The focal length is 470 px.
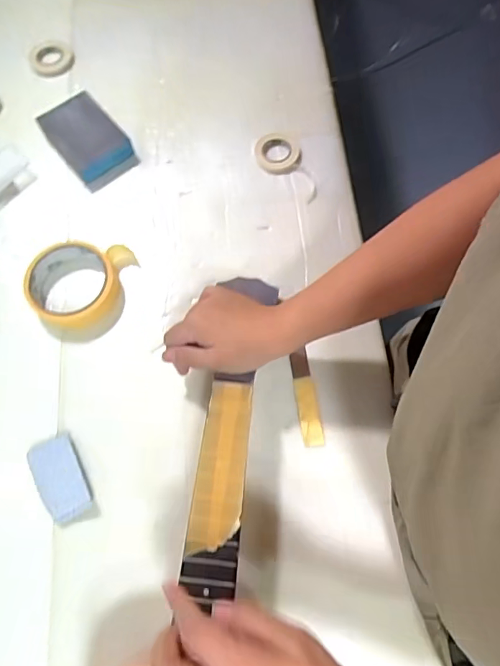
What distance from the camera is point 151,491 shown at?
0.436 m

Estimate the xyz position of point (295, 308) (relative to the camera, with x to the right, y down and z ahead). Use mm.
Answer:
(38, -20, 392)

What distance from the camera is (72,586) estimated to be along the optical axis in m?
0.408

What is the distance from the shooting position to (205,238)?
52.3 centimetres

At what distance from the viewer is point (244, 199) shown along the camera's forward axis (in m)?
0.537

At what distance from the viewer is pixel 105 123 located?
0.547 m

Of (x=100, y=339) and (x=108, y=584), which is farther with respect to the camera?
(x=100, y=339)

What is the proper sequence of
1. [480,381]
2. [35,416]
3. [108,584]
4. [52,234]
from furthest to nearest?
[52,234] > [35,416] > [108,584] > [480,381]

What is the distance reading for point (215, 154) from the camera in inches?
21.88

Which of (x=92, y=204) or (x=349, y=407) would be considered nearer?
(x=349, y=407)

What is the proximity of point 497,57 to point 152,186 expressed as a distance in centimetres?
156.5

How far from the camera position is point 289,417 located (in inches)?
17.78

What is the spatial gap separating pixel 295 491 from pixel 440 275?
0.229 meters

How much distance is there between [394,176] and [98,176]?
1.510 meters

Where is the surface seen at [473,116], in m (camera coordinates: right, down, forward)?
(0.825, -0.801, 1.734)

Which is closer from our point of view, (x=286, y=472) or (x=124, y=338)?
(x=286, y=472)

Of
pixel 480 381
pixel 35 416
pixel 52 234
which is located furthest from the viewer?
pixel 52 234

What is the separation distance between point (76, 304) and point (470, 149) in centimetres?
183.0

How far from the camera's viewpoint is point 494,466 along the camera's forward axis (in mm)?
187

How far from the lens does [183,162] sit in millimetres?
559

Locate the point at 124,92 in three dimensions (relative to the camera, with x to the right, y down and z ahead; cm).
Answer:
(-15.5, -29.9, 58.1)

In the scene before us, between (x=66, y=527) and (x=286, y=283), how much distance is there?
1.054 feet

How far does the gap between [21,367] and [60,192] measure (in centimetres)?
20.9
